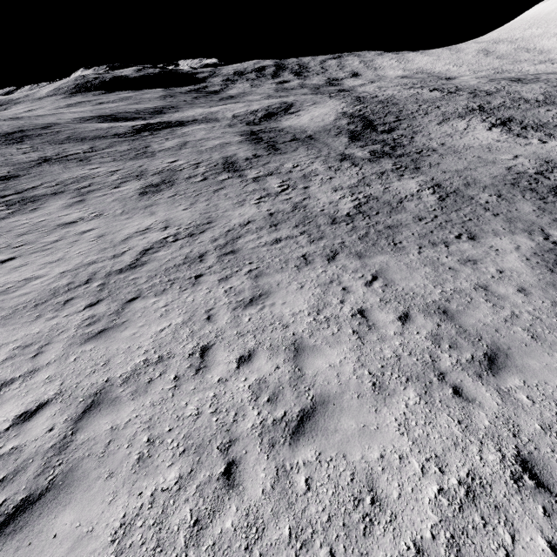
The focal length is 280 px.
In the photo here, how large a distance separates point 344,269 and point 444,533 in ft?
24.4

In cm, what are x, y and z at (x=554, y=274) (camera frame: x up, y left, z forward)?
(13, -910, 917)

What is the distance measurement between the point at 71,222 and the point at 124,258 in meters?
7.95

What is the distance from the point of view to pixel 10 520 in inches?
144

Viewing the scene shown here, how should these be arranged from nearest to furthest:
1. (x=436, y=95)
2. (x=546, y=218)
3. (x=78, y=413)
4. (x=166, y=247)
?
(x=78, y=413) → (x=166, y=247) → (x=546, y=218) → (x=436, y=95)

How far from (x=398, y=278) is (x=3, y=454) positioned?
32.7ft

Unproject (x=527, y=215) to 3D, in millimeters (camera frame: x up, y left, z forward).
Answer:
(3411, -13479, 15055)

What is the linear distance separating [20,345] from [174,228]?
8.87 meters

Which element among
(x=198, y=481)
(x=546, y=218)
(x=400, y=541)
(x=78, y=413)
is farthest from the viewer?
(x=546, y=218)

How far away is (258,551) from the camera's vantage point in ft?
10.5

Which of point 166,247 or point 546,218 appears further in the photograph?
point 546,218

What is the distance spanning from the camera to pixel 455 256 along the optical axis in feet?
34.9

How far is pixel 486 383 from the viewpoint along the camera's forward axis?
517 cm

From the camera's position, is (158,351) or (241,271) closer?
(158,351)

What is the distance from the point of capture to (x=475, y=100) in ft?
164

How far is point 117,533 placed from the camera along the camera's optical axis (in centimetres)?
345

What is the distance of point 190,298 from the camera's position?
28.4ft

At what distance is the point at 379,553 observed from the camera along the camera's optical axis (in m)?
3.11

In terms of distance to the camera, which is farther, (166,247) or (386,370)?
(166,247)

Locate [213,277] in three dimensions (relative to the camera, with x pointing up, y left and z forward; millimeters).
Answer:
(46, 2303, 9891)

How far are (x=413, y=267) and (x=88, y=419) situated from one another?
992cm

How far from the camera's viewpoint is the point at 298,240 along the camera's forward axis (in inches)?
494

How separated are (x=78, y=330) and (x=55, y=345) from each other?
62 centimetres
